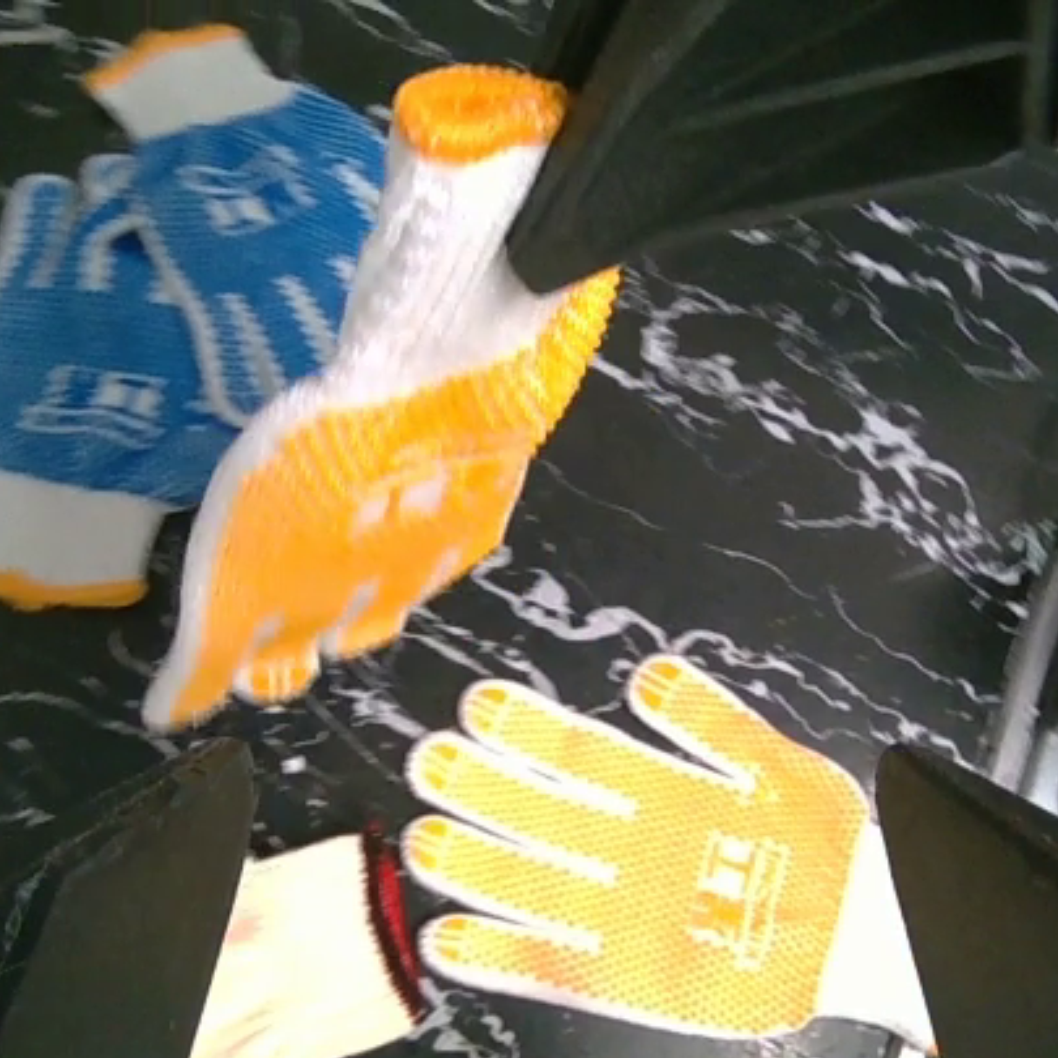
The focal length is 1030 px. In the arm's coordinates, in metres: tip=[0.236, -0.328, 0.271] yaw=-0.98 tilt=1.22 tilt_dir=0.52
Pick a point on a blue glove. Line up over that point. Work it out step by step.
Blue glove: pixel (84, 429)
Spot straight below the gripper: (443, 911)
Offset right in the image ≈ -0.155 m
Offset up in the image ≈ 0.185 m
Image right, in the arm's axes = (cos(yaw), sin(yaw)) = (cos(-0.98), sin(-0.98)) = (0.557, -0.830)
Image up, in the arm's axes = (-sin(yaw), cos(yaw)) = (0.830, 0.557)
Move = offset right × image right + offset up × image up = -0.155 × (0.557, -0.830) + 0.185 × (0.830, 0.557) = (0.067, 0.232) m
Goal = tip + move = (0.236, -0.328) + (0.067, 0.232) = (0.303, -0.096) m
Length of the move = √(0.067² + 0.232²) = 0.241 m
Lined up to begin with (within 0.02 m)? 0.241 ≥ 0.02, so no
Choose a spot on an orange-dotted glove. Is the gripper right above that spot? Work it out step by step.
Orange-dotted glove: pixel (706, 894)
Spot straight below the gripper: (443, 911)
Offset right in the image ≈ 0.102 m
Offset up in the image ≈ 0.008 m
Image right, in the arm's axes = (cos(yaw), sin(yaw)) = (cos(-0.98), sin(-0.98)) = (0.557, -0.830)
Image up, in the arm's axes = (-sin(yaw), cos(yaw)) = (0.830, 0.557)
Move = offset right × image right + offset up × image up = 0.102 × (0.557, -0.830) + 0.008 × (0.830, 0.557) = (0.063, -0.080) m
Goal = tip + move = (0.236, -0.328) + (0.063, -0.080) = (0.299, -0.408) m
Length of the move = √(0.063² + (-0.080)²) = 0.102 m
Lined up (within 0.02 m)? 0.102 ≥ 0.02, so no
